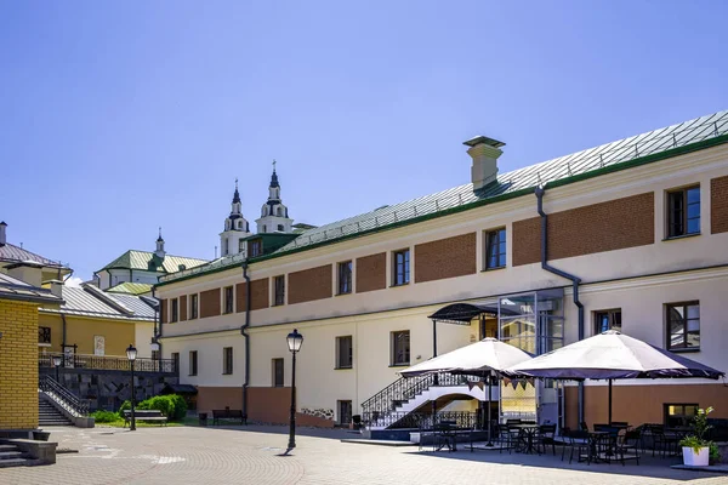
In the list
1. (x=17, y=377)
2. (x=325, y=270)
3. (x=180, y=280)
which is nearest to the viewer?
(x=17, y=377)

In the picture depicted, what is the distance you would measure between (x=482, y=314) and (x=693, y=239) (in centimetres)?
690

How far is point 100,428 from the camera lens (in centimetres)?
3162

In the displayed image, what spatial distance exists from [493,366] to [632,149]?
8406mm

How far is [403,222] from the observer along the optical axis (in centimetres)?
2964

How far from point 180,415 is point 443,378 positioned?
1556 centimetres

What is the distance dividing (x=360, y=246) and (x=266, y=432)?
7604mm

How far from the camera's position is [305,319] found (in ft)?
114

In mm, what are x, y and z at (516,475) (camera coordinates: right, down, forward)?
(2725, 4180, 15250)

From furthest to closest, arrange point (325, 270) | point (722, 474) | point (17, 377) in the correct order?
point (325, 270) → point (17, 377) → point (722, 474)

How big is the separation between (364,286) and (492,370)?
12297mm

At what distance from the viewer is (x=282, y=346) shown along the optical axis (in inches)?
1419

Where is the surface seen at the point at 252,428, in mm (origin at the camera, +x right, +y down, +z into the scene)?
(-4190, 7029, 32156)

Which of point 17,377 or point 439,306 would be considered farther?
point 439,306

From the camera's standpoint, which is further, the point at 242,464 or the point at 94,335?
the point at 94,335

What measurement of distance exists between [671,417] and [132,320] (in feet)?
126

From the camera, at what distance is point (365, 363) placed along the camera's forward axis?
103 ft

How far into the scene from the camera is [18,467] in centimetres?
1673

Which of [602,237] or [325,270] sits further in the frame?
[325,270]

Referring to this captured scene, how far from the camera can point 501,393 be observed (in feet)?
81.1

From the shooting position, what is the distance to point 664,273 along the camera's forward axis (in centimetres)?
2136

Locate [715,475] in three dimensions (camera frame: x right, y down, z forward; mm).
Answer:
(6264, 4165, 15195)

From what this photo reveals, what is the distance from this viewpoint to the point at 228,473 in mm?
16234
